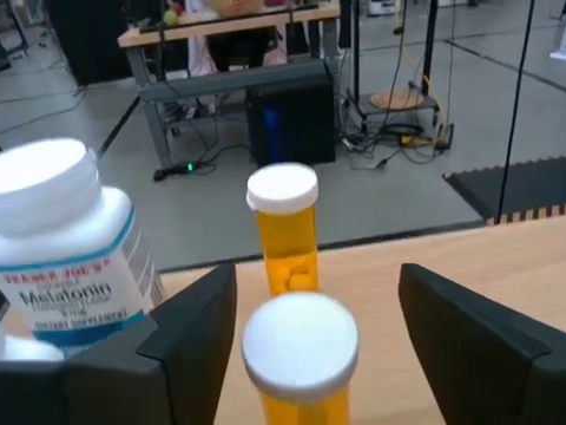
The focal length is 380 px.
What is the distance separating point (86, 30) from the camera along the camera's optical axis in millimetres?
4058

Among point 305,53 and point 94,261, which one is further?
point 305,53

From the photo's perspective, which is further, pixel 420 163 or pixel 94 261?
pixel 420 163

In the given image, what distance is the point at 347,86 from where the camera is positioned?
2883 millimetres

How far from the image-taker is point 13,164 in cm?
12.6

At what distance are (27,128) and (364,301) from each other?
4.228m

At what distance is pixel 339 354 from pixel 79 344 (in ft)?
0.388

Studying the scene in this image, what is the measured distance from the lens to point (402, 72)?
10.534ft

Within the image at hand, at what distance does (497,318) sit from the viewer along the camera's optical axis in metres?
0.070

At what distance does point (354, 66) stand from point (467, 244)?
2.834 meters

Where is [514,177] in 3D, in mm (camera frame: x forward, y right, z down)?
(2029, 1233, -185)

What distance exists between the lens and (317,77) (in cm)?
216.0

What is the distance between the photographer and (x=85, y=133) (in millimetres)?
3244

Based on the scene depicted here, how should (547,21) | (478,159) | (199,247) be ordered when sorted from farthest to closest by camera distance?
(547,21) → (478,159) → (199,247)

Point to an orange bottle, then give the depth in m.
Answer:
(298, 360), 0.079 m

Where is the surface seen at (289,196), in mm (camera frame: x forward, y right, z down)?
(134, 2, -6)

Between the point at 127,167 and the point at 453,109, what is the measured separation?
2419 mm

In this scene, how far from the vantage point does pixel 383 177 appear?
217.4 cm
